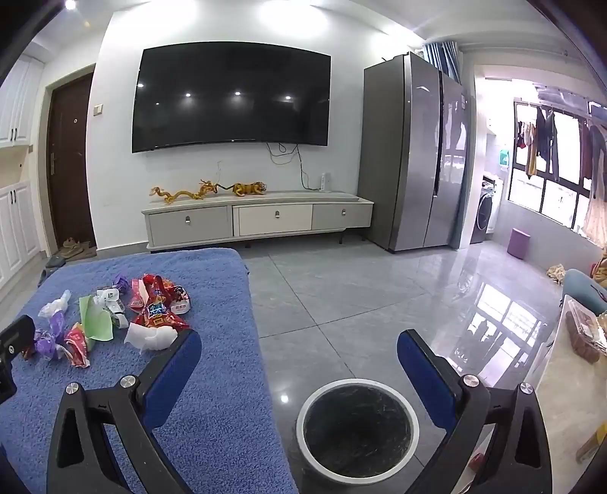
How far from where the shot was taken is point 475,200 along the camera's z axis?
6.440 ft

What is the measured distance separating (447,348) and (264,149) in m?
1.826

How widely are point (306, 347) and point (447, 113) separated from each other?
2.189 m

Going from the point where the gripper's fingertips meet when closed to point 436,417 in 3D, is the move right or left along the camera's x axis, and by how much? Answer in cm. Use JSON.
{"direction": "right", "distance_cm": 4.9}

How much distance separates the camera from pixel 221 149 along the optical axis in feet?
5.138

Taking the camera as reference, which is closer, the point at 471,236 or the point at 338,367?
the point at 338,367

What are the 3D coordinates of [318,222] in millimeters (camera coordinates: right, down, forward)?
(151, -336, 1843)

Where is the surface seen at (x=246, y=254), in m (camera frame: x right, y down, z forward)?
(-0.393, -0.082, 1.711)

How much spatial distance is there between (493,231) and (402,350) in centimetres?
389.2

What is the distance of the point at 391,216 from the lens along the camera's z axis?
1.798 metres

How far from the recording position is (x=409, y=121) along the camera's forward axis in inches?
54.32

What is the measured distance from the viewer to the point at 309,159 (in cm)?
187.3

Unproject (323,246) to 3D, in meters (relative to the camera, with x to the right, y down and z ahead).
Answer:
(0.200, -0.150, 1.919)

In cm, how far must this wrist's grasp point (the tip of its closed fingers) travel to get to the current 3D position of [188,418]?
17.3

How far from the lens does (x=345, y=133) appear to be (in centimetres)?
187.9

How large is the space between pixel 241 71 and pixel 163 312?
184.0cm

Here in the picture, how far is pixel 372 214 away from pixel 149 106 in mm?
2077

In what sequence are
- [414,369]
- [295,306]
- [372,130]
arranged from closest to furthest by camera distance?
[414,369] < [295,306] < [372,130]

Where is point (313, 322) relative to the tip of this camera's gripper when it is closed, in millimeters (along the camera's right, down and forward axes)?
(64, 231, 932)

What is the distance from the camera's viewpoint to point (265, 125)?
155.6 centimetres

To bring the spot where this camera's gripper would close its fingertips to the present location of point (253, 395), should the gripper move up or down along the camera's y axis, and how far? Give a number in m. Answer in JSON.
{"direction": "down", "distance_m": 0.103}

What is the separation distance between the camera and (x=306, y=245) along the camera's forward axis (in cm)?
191.6

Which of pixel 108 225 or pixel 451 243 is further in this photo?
pixel 451 243

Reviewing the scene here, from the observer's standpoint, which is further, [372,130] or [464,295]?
[372,130]

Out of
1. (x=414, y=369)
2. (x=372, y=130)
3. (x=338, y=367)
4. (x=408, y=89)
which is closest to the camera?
(x=414, y=369)

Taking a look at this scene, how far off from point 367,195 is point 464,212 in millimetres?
1115

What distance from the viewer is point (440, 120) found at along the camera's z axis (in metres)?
1.449
